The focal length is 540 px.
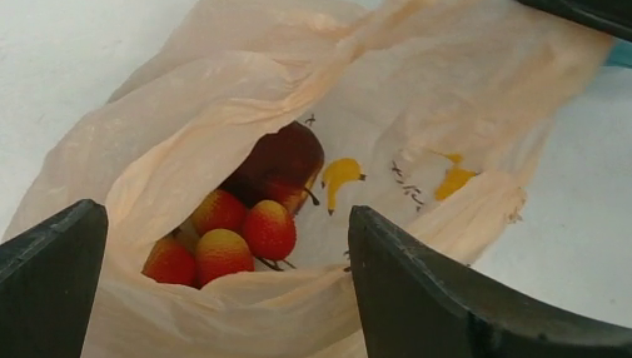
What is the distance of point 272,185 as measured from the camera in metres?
0.374

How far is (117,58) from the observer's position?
41.6 centimetres

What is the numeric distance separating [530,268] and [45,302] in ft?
1.512

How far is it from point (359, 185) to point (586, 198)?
22.8 cm

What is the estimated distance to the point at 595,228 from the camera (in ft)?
1.722

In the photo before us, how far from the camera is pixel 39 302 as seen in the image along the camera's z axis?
9.8 centimetres

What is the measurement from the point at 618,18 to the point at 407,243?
99 mm

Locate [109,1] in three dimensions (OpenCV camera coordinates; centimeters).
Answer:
(-17.1, -14.6, 42.3)

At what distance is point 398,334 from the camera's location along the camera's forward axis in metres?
0.105

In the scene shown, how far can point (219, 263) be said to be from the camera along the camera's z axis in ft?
1.104

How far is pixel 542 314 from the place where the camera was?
82 mm

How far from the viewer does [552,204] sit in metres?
0.516

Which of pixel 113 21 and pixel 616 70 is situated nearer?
pixel 113 21

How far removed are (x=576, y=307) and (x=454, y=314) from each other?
1.566 feet

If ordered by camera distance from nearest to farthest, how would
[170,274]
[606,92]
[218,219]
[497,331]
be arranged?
[497,331], [170,274], [218,219], [606,92]

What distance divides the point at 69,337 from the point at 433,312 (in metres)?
0.079

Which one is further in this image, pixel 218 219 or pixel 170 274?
pixel 218 219

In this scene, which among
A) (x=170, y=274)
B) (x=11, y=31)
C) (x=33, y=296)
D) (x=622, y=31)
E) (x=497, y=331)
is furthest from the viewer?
(x=11, y=31)

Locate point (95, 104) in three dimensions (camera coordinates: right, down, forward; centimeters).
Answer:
(-17.2, -5.8, 40.3)

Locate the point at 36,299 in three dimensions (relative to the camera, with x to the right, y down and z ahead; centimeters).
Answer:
(-5.2, 2.3, 9.7)

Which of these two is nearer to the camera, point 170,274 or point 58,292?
point 58,292

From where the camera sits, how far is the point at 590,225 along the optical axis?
0.524 m

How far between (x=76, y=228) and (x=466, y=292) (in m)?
0.085
